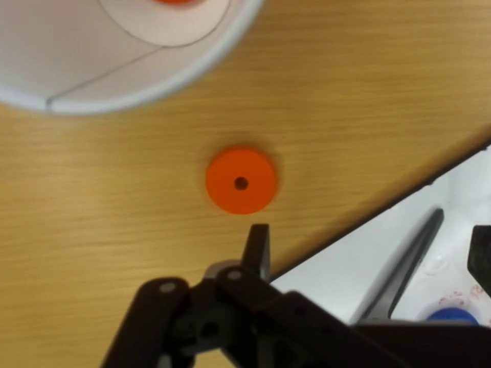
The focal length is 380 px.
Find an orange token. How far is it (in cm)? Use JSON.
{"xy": [240, 175], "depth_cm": 18.8}
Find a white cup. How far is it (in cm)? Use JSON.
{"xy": [61, 63], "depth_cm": 9.5}
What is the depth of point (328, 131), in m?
0.197
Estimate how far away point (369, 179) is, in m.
0.209
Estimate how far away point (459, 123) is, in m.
0.205
